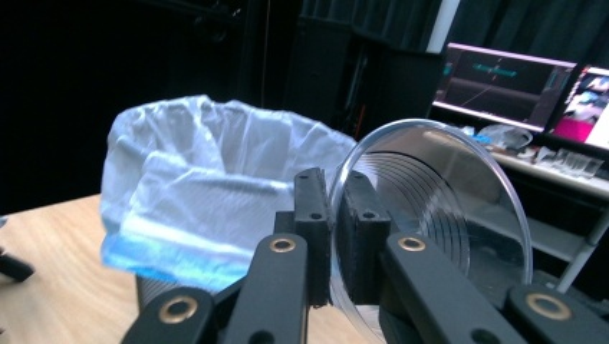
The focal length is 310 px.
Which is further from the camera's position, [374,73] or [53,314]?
[374,73]

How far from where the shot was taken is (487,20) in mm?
1749

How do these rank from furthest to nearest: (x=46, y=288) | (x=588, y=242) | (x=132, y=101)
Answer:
(x=588, y=242)
(x=132, y=101)
(x=46, y=288)

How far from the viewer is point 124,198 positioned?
23.4cm

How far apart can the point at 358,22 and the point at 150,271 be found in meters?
2.298

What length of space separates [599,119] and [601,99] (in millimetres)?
93

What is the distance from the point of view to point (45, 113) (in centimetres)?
108.0

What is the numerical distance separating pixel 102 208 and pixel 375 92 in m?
1.991

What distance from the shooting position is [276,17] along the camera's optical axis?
1.530m

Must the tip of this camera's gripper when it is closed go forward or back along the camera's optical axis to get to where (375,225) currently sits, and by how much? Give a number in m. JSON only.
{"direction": "back", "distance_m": 0.035}

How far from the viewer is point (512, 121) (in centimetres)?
160.8

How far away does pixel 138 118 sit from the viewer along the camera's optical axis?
28.9cm

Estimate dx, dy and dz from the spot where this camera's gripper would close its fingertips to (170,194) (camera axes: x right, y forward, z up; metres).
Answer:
(-0.091, 0.079, -0.005)

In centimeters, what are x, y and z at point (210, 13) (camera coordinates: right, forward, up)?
(-39.8, 133.1, 68.6)

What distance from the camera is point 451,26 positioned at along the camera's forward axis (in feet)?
6.041

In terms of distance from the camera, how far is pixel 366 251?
0.258ft

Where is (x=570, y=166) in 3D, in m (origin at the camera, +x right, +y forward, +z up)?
(1.147, 1.324, 0.025)

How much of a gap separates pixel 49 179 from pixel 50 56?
0.452 meters

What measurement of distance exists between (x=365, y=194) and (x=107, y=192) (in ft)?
0.742

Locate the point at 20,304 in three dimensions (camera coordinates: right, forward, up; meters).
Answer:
(-0.340, 0.374, -0.159)

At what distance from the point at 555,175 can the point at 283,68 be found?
135.1 centimetres

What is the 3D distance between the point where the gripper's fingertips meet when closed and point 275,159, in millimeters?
292

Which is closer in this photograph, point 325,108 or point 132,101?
point 132,101

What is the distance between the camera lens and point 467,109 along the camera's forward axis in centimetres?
170.1

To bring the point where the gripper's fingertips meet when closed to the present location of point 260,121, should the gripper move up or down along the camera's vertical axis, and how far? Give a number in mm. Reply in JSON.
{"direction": "up", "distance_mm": 73}

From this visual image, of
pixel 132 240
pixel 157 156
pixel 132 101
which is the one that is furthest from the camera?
pixel 132 101

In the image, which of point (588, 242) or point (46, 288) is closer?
point (46, 288)
